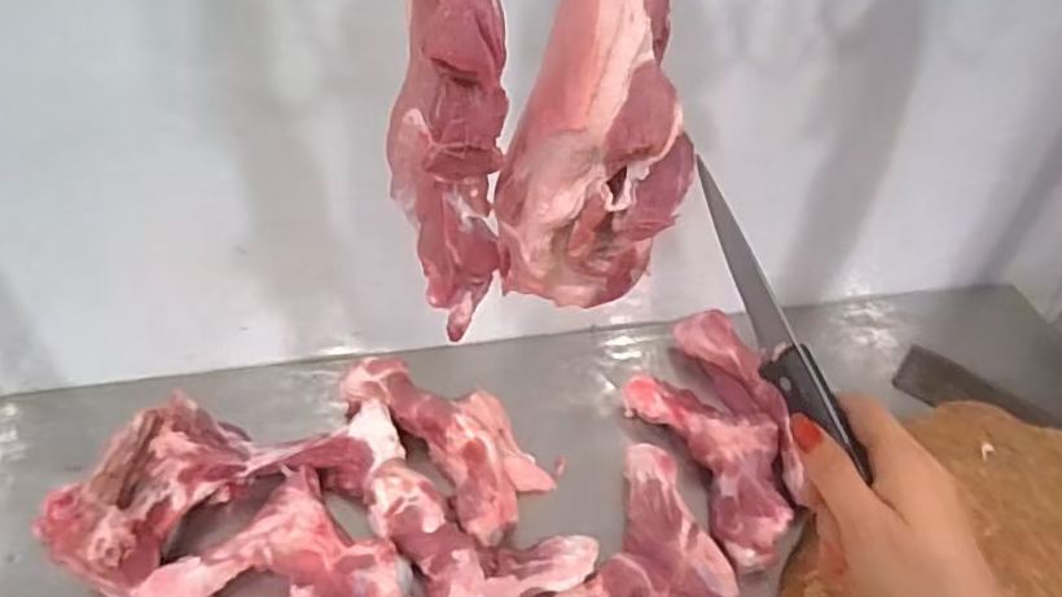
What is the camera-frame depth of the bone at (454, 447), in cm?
90.6
